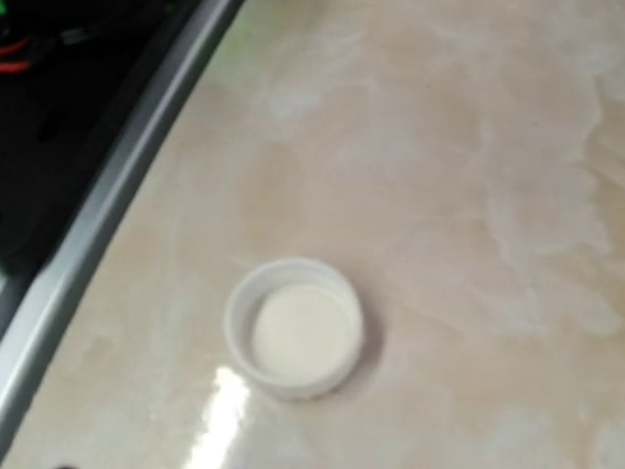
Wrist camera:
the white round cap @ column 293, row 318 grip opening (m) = 0.031
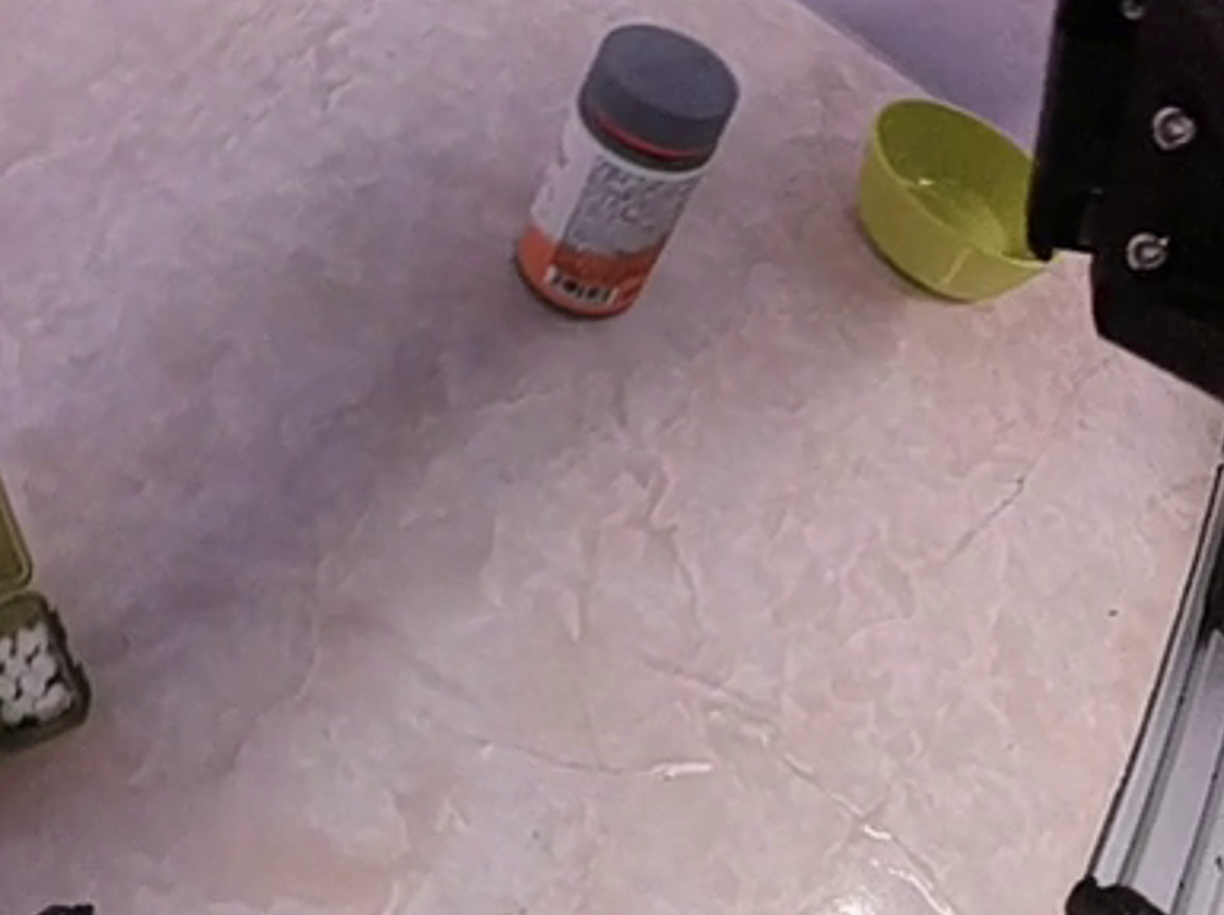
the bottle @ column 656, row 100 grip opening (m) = 0.047
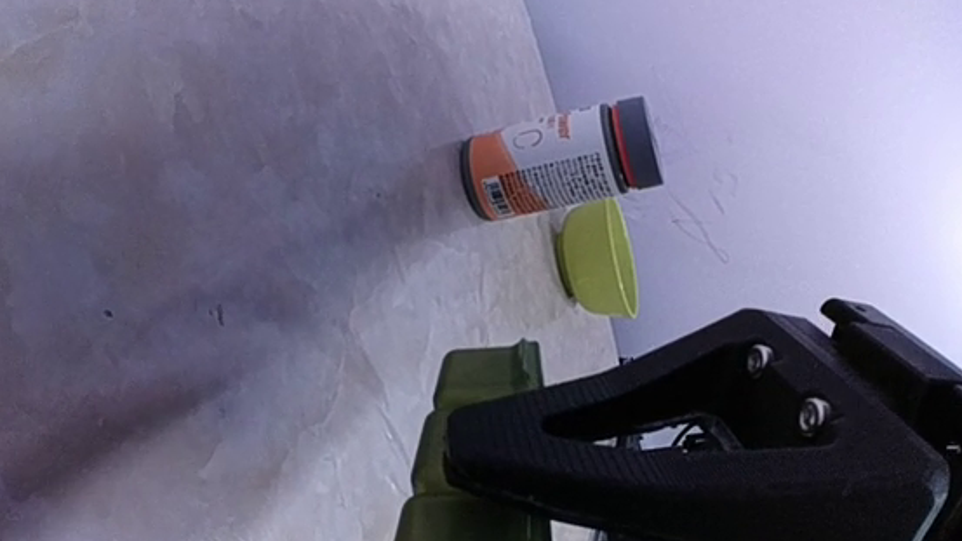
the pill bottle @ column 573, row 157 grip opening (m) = 0.049
